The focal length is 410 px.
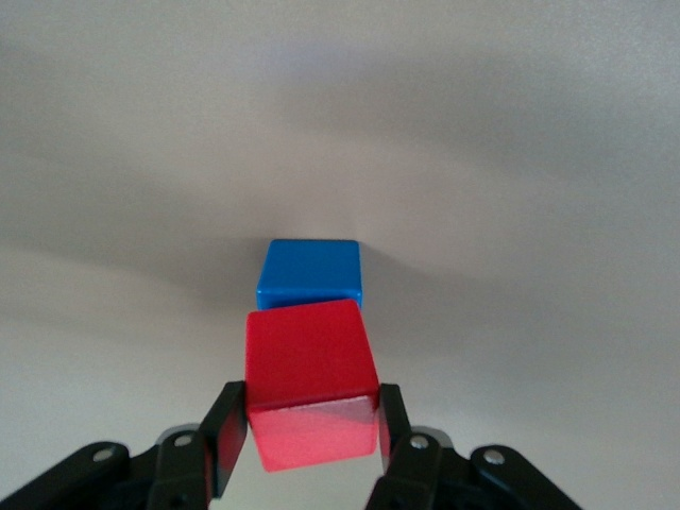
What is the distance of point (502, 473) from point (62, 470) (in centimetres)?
10.9

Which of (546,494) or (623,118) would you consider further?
(623,118)

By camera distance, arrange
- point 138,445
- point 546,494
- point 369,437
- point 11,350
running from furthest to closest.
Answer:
point 138,445, point 11,350, point 369,437, point 546,494

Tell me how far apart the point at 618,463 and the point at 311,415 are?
0.326m

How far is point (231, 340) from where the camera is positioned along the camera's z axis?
0.874 ft

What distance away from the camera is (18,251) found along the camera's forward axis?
0.231m

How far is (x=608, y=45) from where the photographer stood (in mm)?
176

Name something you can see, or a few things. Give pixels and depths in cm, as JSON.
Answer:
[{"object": "blue cube", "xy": [310, 272], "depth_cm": 20.3}, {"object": "small bright red cube", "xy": [312, 384], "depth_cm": 15.0}]

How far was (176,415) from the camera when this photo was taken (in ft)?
1.003

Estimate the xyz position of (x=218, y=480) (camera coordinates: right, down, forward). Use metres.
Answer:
(-0.037, 0.067, 0.123)

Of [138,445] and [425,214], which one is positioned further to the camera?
[138,445]

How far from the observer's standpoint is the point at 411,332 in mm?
262

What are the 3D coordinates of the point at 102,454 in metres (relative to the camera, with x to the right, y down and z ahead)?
(-0.063, 0.052, 0.107)

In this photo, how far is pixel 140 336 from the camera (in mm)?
264

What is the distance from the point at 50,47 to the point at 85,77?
0.016m

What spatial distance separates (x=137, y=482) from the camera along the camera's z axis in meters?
0.105

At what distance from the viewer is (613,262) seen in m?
0.235

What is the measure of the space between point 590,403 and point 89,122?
0.362 meters
